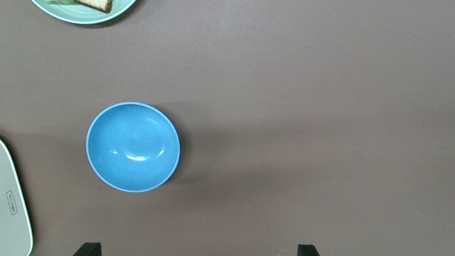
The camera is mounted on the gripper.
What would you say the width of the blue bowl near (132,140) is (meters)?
approximately 0.133 m
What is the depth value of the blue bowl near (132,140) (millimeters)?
approximately 507 mm
